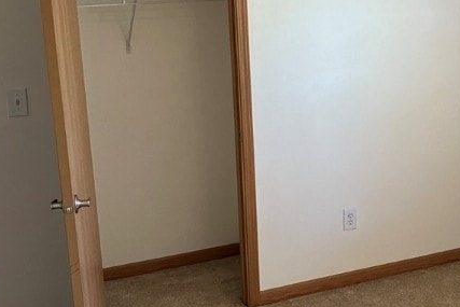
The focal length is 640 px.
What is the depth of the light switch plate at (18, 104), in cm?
268.2
